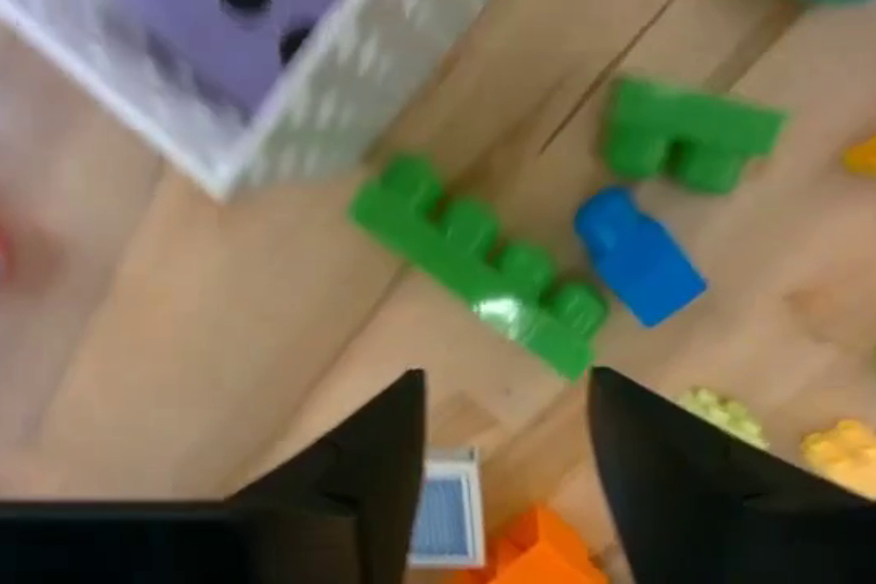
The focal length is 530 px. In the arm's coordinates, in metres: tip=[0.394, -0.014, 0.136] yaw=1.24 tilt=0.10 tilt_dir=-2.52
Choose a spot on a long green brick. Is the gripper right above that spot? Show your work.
Long green brick: pixel (477, 268)
Going straight down, the gripper lands at: (510, 258)
Error right in the image ~ -0.014 m
Error up in the image ~ -0.003 m
Image right, in the arm's axes = (cos(yaw), sin(yaw)) = (cos(1.24), sin(1.24)) = (0.325, 0.946)
Image up, in the arm's axes = (-sin(yaw), cos(yaw)) = (-0.946, 0.325)
Move = error right * image right + error up * image up = -0.014 * (0.325, 0.946) + (-0.003) * (-0.946, 0.325) = (-0.002, -0.014) m
Goal = tip + move = (0.394, -0.014) + (-0.002, -0.014) = (0.392, -0.028) m
Length of the move = sqrt((-0.002)**2 + (-0.014)**2) = 0.014 m
Lined up (within 0.02 m)? 0.014 < 0.02, so yes
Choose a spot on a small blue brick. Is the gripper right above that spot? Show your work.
Small blue brick: pixel (639, 258)
Going straight down, the gripper lands at: (510, 258)
Error right in the image ~ 0.054 m
Error up in the image ~ 0.003 m
Image right, in the arm's axes = (cos(yaw), sin(yaw)) = (cos(1.24), sin(1.24)) = (0.325, 0.946)
Image up, in the arm's axes = (-sin(yaw), cos(yaw)) = (-0.946, 0.325)
Move = error right * image right + error up * image up = 0.054 * (0.325, 0.946) + 0.003 * (-0.946, 0.325) = (0.015, 0.052) m
Goal = tip + move = (0.394, -0.014) + (0.015, 0.052) = (0.409, 0.038) m
Length of the move = sqrt(0.015**2 + 0.052**2) = 0.054 m
Lined up (within 0.02 m)? 0.054 >= 0.02, so no
